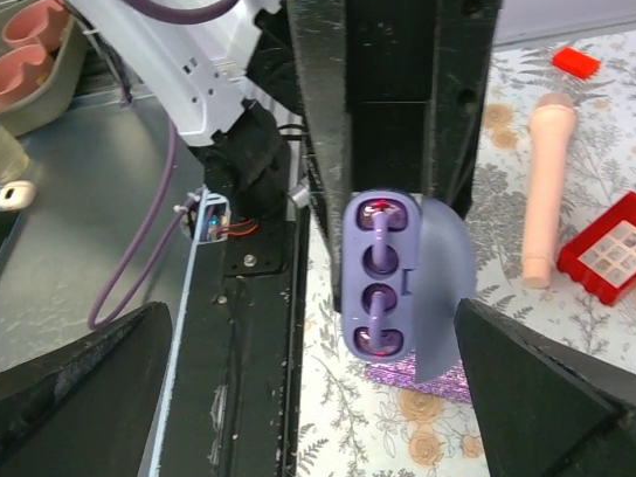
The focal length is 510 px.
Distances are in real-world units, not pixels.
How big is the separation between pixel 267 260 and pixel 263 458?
0.211 metres

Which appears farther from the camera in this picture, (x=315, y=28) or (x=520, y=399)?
(x=315, y=28)

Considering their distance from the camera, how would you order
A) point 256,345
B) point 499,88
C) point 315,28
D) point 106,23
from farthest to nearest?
point 499,88 → point 256,345 → point 106,23 → point 315,28

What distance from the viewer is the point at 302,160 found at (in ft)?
2.171

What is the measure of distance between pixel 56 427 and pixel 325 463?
1.326 feet

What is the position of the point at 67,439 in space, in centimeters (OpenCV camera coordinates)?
(-4.4, 3.5, 8.7)

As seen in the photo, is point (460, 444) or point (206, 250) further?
point (206, 250)

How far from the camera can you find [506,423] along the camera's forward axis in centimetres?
11.0

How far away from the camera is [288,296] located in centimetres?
55.0

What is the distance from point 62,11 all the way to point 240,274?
667 millimetres

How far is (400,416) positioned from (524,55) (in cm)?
49.9

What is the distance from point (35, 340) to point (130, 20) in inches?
15.60

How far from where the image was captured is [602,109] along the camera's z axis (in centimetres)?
59.4

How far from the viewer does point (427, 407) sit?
454 mm

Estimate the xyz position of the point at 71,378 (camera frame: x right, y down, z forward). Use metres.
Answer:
(-0.044, 0.025, 0.090)

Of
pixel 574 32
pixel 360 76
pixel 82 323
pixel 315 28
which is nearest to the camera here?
pixel 315 28

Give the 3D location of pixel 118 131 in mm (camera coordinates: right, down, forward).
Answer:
(-308, -165, 779)

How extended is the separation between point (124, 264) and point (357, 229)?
511 millimetres

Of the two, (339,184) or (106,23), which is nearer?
(339,184)

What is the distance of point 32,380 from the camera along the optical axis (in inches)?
3.35

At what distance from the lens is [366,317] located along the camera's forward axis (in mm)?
175

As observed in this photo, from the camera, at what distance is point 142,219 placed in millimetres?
664

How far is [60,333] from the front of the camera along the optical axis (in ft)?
1.939
